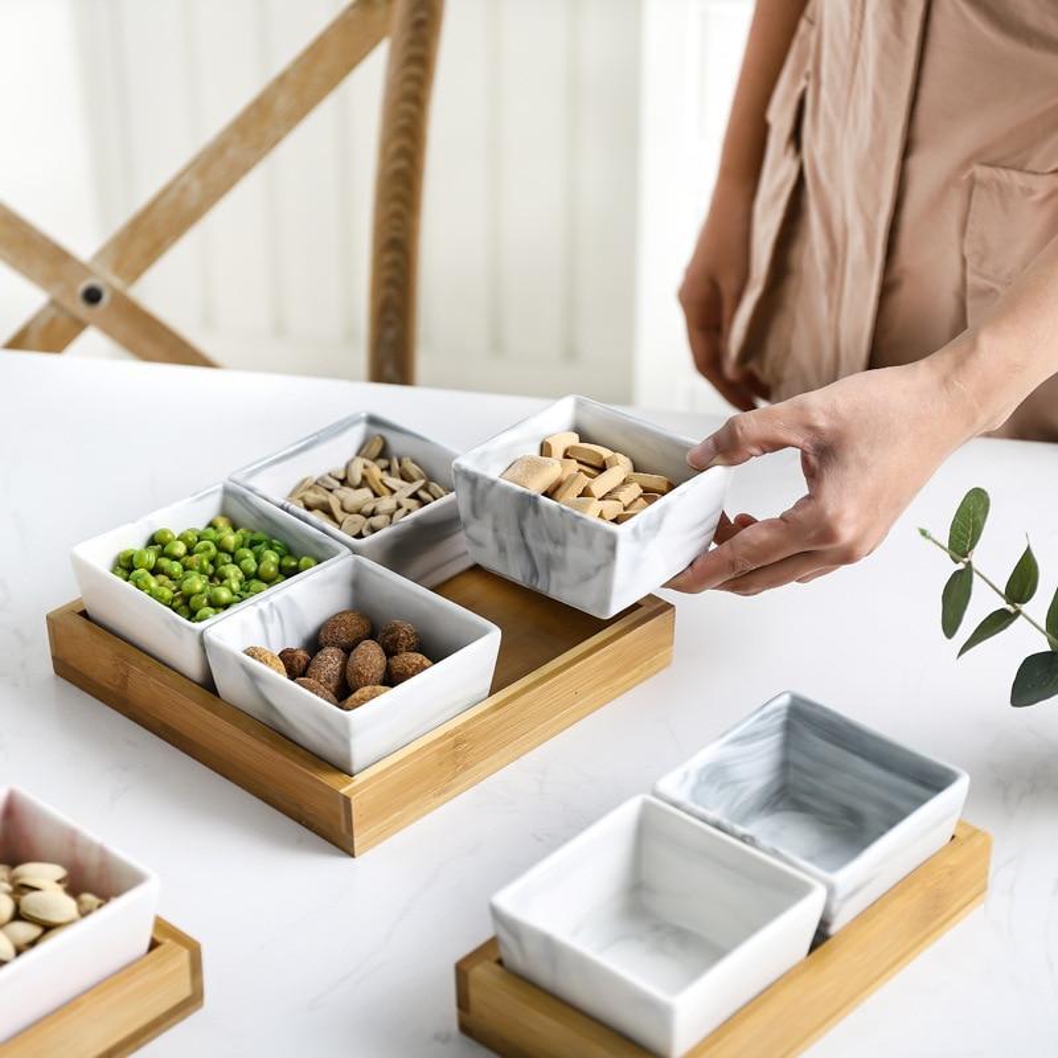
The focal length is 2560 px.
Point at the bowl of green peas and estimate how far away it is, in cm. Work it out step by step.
Position in the image: (193, 569)
Endpoints: (85, 606), (315, 529)
Span in the image = √((315 - 85)² + (606 - 529)²) = 243 px
Actual span ≈ 11.6 cm
Depth = focal length · actual span / span in the image = 2560 · 11.6 / 243 = 122.2 cm
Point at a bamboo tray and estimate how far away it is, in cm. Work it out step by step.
Position in the image: (423, 769)
Endpoints: (58, 673), (667, 663)
Span in the image = √((667 - 58)² + (673 - 663)²) = 609 px
Actual span ≈ 28.1 cm
Depth = focal length · actual span / span in the image = 2560 · 28.1 / 609 = 118.1 cm
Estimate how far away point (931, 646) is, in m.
1.256
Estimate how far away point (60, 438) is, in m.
1.457
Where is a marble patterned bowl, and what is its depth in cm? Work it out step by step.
Position in the image: (823, 799)
Endpoints: (683, 765), (950, 836)
Span in the image = √((950 - 683)² + (836 - 765)²) = 276 px
Actual span ≈ 11.9 cm
Depth = focal length · actual span / span in the image = 2560 · 11.9 / 276 = 110.4 cm
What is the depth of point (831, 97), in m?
1.455
